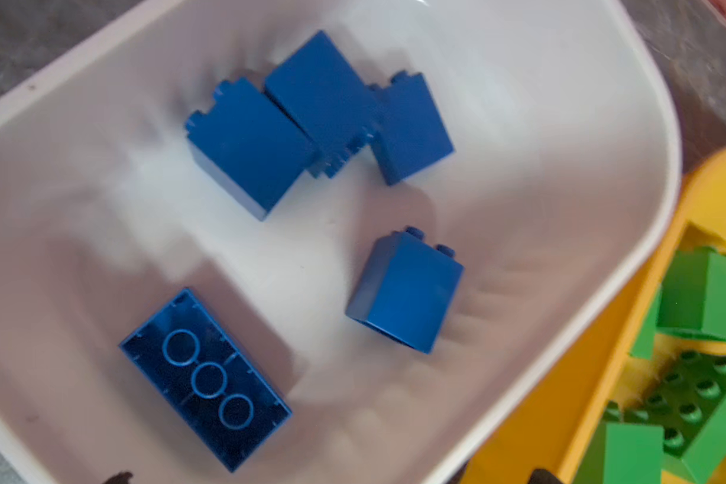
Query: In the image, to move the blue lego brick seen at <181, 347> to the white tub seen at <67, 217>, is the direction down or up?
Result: up
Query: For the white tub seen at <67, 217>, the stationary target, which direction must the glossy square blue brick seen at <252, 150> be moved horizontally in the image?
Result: left
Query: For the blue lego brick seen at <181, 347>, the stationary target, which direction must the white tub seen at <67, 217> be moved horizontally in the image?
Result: right
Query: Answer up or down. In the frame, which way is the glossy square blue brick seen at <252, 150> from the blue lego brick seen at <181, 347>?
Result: up
